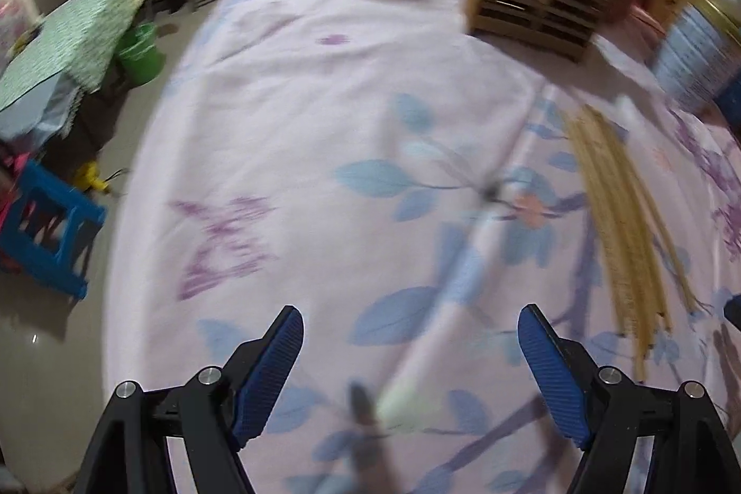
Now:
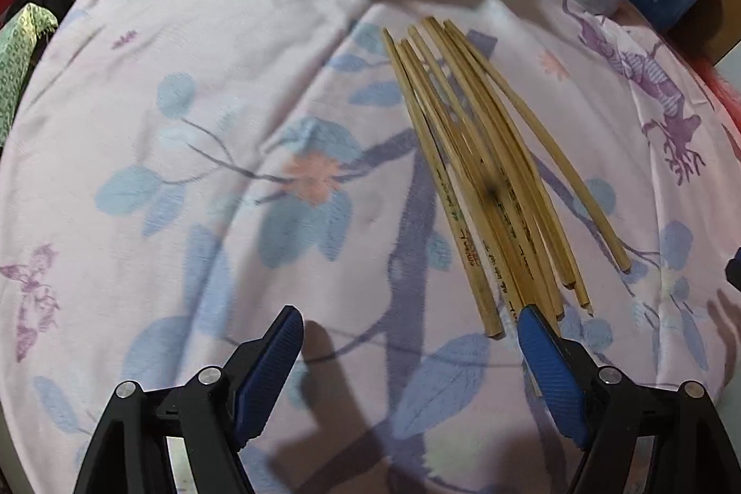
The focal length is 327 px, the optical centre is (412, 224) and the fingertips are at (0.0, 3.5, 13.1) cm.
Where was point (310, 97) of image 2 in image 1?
[524, 151]
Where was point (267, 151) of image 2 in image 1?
[500, 183]
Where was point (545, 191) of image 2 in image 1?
[652, 250]
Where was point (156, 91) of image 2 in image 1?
[392, 103]
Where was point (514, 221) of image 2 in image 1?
[639, 265]
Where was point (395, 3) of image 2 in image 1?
[563, 87]
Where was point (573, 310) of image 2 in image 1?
[660, 330]
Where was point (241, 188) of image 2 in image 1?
[481, 205]
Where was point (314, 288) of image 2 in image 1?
[531, 284]
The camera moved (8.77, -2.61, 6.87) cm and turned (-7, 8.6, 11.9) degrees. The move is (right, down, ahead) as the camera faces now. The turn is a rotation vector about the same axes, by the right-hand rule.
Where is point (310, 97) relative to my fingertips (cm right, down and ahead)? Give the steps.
In image 1: (524, 151)
Lens distortion: too large to triangulate
Depth by eye ≈ 16.1 cm
Right of the camera ≈ -5.5 cm
Down from the camera ≈ -6.8 cm
Offset = (right, down, depth) − fingertips = (-5.5, -6.8, 16.1) − (0.0, 3.5, 13.1) = (-5.5, -10.3, 3.0) cm
Between the fingers? no
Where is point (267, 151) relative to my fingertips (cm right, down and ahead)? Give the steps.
In image 1: (500, 183)
Lens distortion: too large to triangulate
Depth by eye ≈ 14.5 cm
Right of the camera ≈ -7.1 cm
Down from the camera ≈ -3.5 cm
Offset = (right, down, depth) − fingertips = (-7.1, -3.5, 14.5) − (0.0, 3.5, 13.1) = (-7.1, -7.0, 1.4) cm
Between the fingers? no
